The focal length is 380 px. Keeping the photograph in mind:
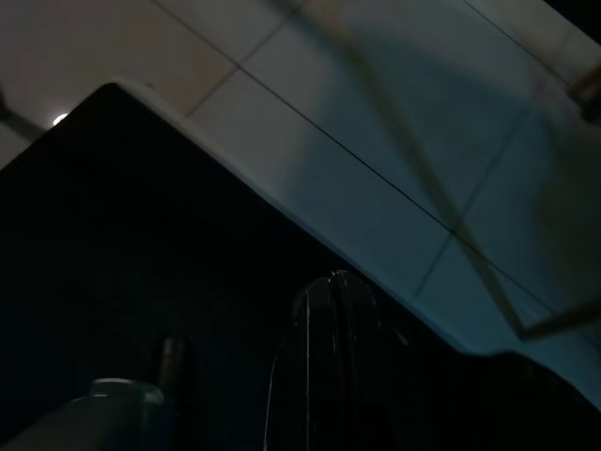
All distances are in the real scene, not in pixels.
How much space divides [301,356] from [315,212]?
0.664 meters

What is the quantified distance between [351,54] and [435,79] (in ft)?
0.677

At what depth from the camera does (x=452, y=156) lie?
83.3 centimetres

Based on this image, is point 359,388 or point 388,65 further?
point 388,65

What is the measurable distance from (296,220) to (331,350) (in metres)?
0.647

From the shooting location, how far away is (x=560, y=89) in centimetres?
92.5

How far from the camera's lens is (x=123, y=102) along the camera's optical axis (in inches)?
27.83

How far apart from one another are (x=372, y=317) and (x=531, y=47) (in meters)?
1.141

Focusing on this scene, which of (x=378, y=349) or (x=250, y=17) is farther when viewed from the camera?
(x=250, y=17)

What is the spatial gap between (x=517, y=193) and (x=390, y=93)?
365 mm

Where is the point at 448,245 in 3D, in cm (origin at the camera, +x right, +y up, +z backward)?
(29.7, -5.0, -77.4)

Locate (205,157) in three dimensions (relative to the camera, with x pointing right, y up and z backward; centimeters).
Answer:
(-19.2, 12.3, -71.3)

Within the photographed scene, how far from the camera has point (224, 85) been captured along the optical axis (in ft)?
2.537

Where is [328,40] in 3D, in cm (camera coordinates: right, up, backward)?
(5.3, 41.9, -86.0)

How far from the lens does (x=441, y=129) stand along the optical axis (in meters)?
0.845

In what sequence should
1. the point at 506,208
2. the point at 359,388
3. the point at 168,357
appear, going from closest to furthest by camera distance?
the point at 359,388
the point at 168,357
the point at 506,208

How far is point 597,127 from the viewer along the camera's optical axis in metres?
0.911

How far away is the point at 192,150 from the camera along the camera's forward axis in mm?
711

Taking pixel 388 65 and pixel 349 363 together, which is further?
pixel 388 65

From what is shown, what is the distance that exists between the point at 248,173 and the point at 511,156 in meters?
0.601

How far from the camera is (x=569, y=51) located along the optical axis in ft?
3.179

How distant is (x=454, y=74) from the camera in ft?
2.909

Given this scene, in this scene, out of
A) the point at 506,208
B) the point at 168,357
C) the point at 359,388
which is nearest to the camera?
the point at 359,388
